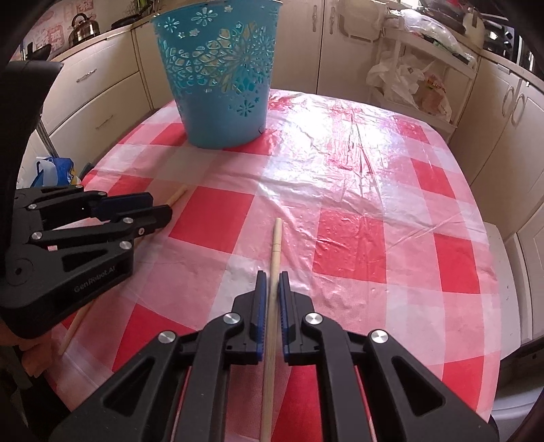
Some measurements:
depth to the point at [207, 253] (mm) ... 142
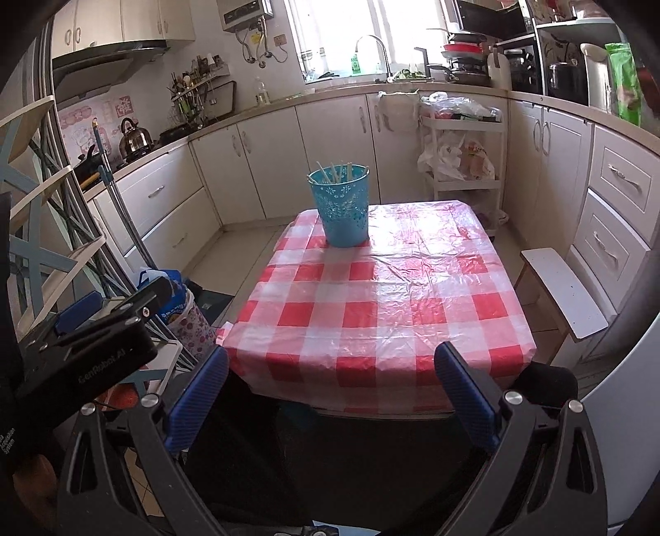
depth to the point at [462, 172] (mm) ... 1010
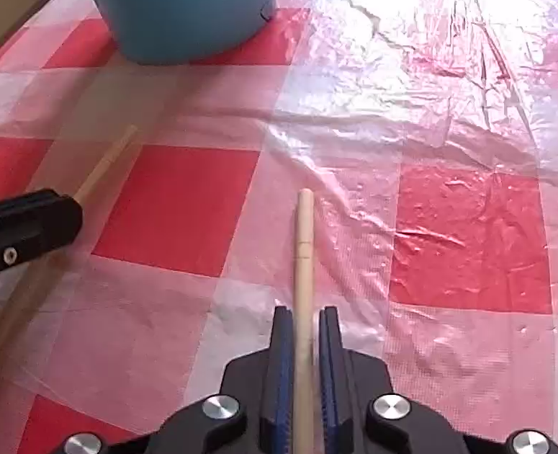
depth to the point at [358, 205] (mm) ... 155
